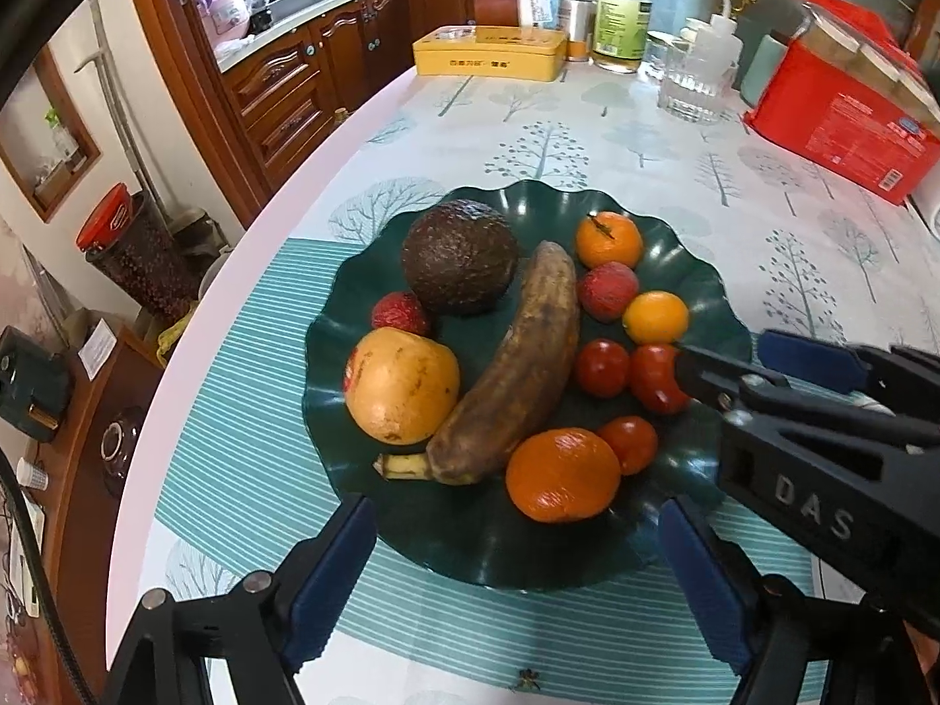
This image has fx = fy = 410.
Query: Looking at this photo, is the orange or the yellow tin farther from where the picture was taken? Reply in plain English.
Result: In this photo, of the orange and the yellow tin, the more distant one is the yellow tin.
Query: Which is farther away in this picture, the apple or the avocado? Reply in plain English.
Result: When the apple and the avocado are compared by camera distance, the farther is the avocado.
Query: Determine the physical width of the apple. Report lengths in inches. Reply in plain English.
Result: Side to side, the width of the apple is about 2.0 in.
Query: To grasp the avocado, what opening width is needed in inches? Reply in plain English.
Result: A grasp on the avocado requires a jaw opening of about 2.3 in.
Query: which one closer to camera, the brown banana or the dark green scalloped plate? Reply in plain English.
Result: For the brown banana versus the dark green scalloped plate, closer to the camera is the brown banana.
